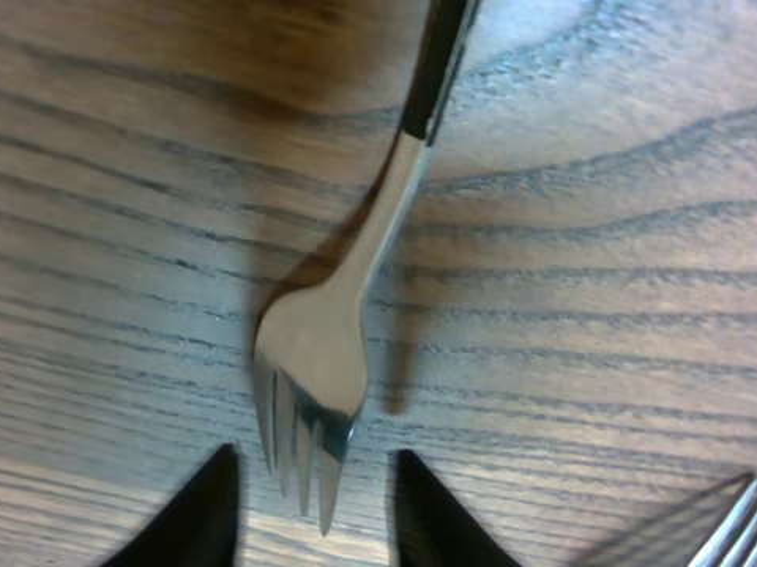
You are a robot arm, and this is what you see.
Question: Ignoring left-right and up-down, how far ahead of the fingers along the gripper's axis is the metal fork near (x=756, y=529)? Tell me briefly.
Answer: 1.0 cm forward.

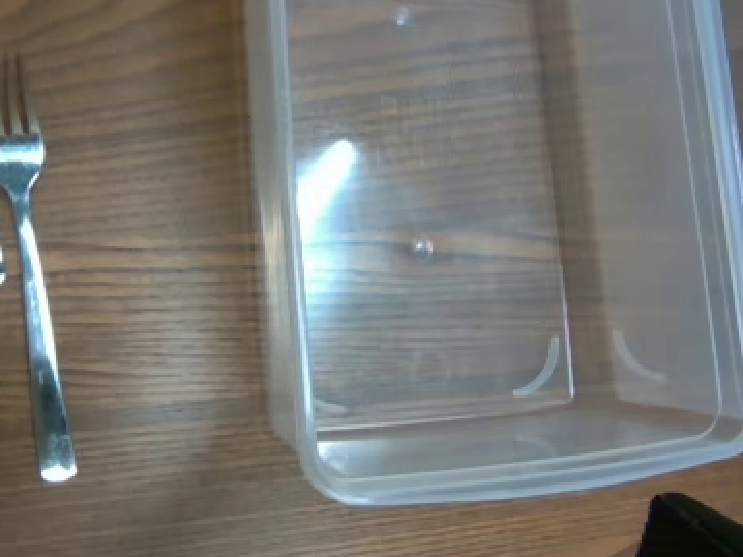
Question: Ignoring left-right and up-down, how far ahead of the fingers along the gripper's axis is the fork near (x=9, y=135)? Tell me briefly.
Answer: 20.5 cm forward.

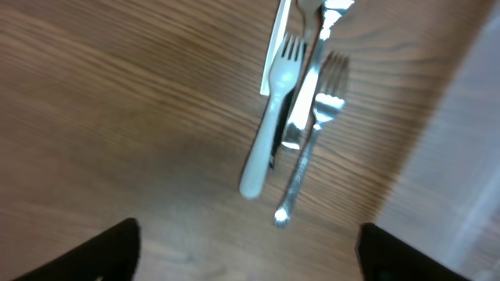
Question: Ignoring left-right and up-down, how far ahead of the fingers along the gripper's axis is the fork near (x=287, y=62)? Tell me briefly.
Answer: 16.4 cm forward.

